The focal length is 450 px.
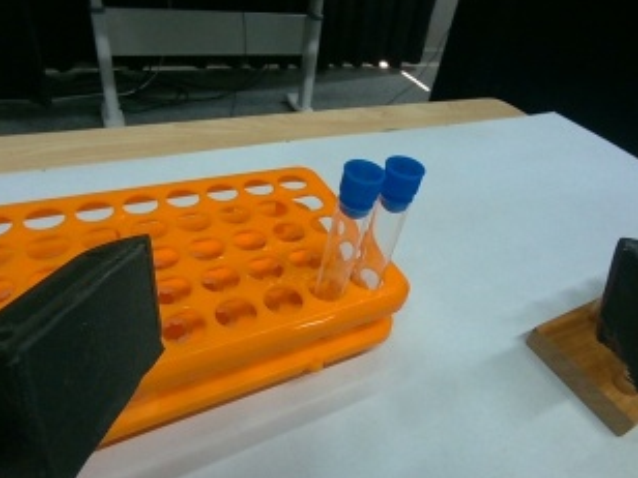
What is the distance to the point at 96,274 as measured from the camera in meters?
0.070

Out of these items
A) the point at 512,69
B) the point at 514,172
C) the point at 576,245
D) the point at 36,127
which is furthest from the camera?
the point at 36,127

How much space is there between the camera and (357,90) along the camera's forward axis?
224.2 centimetres

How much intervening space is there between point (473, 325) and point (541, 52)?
4.154 ft

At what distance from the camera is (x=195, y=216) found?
24.7 centimetres

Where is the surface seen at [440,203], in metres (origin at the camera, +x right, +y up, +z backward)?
(0.103, 0.030, -0.379)

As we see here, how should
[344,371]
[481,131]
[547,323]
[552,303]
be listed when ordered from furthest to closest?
1. [481,131]
2. [552,303]
3. [547,323]
4. [344,371]

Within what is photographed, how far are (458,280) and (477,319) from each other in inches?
1.38

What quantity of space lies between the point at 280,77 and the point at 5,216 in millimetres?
2155

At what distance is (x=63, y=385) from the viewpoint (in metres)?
0.063

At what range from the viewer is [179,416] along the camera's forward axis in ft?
0.679

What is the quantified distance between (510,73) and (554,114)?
931 mm

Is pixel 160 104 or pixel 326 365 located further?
pixel 160 104

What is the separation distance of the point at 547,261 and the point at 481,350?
12.1cm

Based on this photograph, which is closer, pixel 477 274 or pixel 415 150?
pixel 477 274

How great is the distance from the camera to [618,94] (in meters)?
1.041

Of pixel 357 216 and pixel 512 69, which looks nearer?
pixel 357 216

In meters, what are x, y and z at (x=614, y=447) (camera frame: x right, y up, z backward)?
(0.151, -0.107, -0.223)

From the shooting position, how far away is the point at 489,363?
255 millimetres

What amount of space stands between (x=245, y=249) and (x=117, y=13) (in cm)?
154.7

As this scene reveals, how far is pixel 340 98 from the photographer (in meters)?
2.121

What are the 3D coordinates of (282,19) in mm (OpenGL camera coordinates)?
(-134, 821, -1679)

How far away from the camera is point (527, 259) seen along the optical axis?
1.104ft
